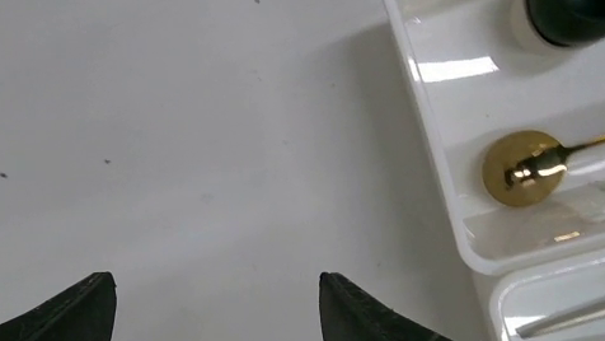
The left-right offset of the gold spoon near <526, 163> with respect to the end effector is 16 cm right.
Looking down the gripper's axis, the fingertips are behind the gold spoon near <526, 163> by 11 cm.
